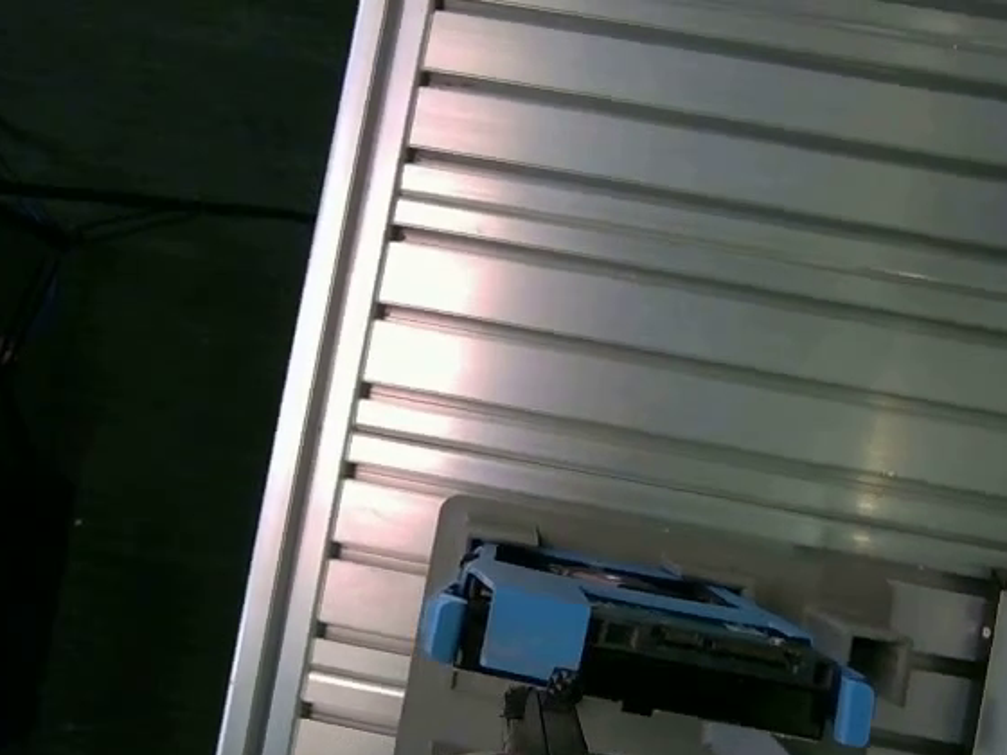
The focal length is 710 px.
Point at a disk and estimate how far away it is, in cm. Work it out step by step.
Pixel: (641, 639)
Endpoints: (431, 599), (868, 685)
Apparent span = sqrt((868 - 431)^2 + (685 - 599)^2) = 445 px
Real span: about 11.4 cm
Depth = focal length * real span / apparent span = 710 * 11.4 / 445 = 18.2 cm
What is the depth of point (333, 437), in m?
0.350
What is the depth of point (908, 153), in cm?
34.4
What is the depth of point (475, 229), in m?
0.352
